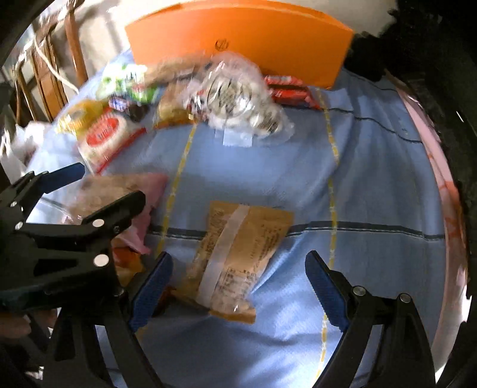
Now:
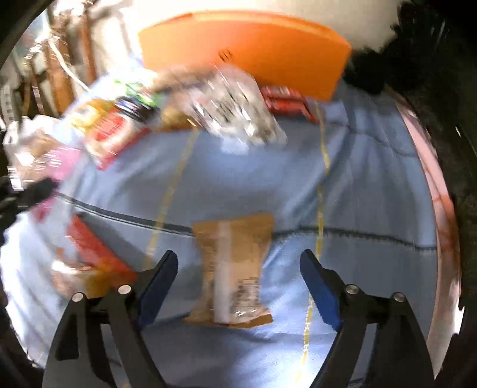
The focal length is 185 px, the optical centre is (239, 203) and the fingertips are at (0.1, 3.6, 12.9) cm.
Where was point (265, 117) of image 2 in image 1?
[269, 107]
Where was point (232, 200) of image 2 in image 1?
[239, 198]
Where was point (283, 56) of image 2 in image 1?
[282, 43]
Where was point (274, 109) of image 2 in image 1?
[277, 98]
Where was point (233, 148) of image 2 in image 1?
[236, 141]
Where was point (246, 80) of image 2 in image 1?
[247, 68]
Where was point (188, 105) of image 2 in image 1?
[185, 97]
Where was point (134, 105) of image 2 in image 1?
[126, 104]
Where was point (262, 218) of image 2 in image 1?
[275, 213]
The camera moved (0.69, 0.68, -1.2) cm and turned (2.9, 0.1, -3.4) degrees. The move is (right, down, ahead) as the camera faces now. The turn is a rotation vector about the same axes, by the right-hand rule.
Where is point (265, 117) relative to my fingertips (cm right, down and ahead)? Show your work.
Same point in image 1: (269, 107)
Lens distortion: too large to triangulate
Depth by eye ~ 16.4 cm
Right of the camera ~ 2.5 cm
Down from the camera ~ -8.3 cm
From the fingertips = (right, down, depth) - fingertips = (2.5, -8.3, 16.4) - (0.1, 3.6, 12.9) = (2.4, -11.9, 3.5) cm
Between the fingers? no
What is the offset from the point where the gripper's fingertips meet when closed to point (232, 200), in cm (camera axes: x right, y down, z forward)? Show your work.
Same point in image 1: (239, 198)
Lens distortion: small
With the camera's turn undone = (239, 198) rotated by (-2.9, -0.1, 3.4) degrees = (239, 207)
Shift in x = 239 - 232 = 7 px, too small to triangulate
Depth by eye ~ 17.4 cm
Right of the camera = (x - centre x) * depth / focal length = (232 - 239) * 17.4 / 185 = -0.7 cm
Down from the camera = (y - centre y) * depth / focal length = (200 - 203) * 17.4 / 185 = -0.3 cm
From the fingertips = (right, down, depth) - fingertips = (-0.7, -0.3, 17.4) - (0.1, 3.6, 12.9) = (-0.8, -3.9, 4.5) cm
Between the fingers? no
